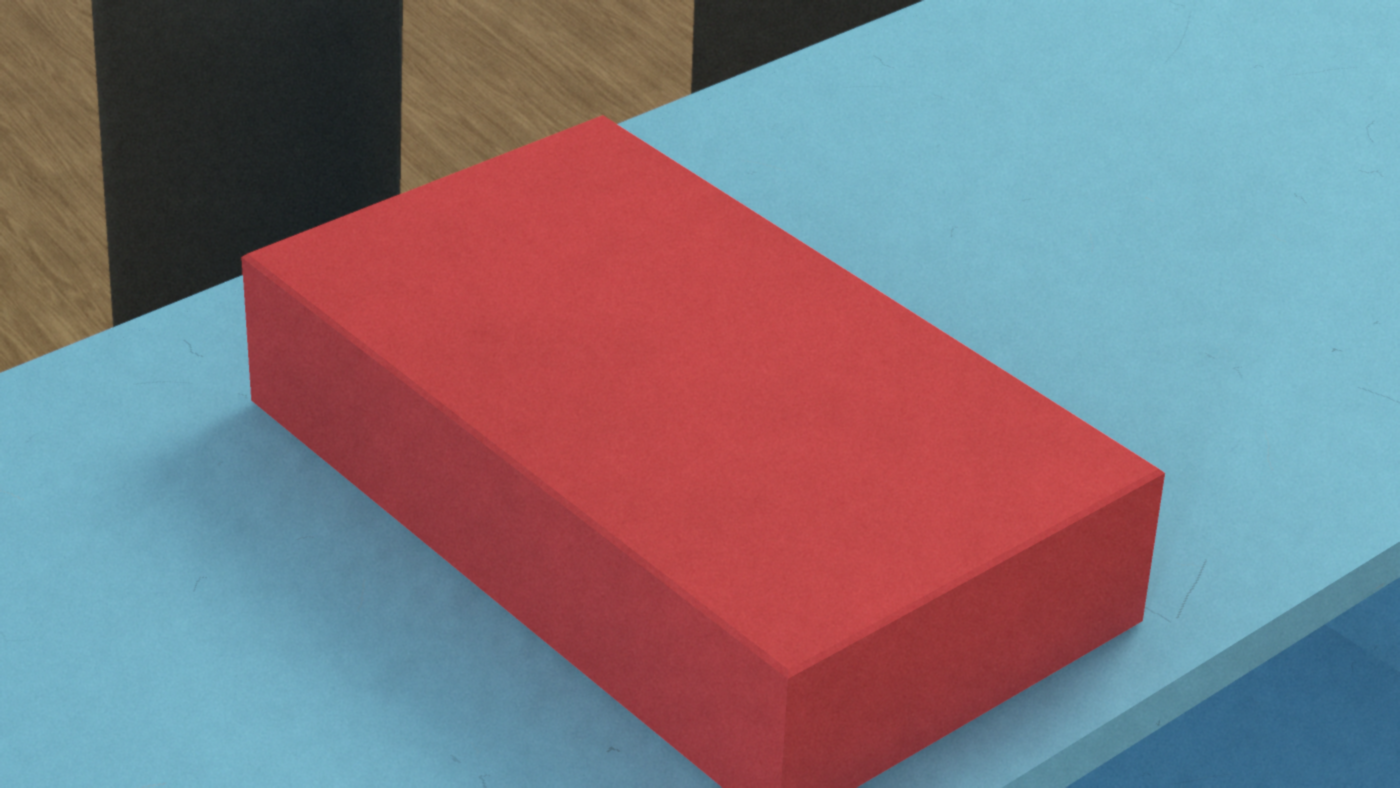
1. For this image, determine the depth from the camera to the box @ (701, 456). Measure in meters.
It's roughly 0.479 m from the lens.
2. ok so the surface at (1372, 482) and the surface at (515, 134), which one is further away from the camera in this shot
Farther: the surface at (515, 134)
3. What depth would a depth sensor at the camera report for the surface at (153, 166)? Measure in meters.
Approximately 0.807 m.
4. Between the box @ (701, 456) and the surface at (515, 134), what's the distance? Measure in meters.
approx 2.362 m
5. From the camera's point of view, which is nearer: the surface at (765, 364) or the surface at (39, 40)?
That would be the surface at (765, 364).
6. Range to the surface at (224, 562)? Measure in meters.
Close to 0.505 m.
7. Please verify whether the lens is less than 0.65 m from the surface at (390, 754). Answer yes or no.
Yes
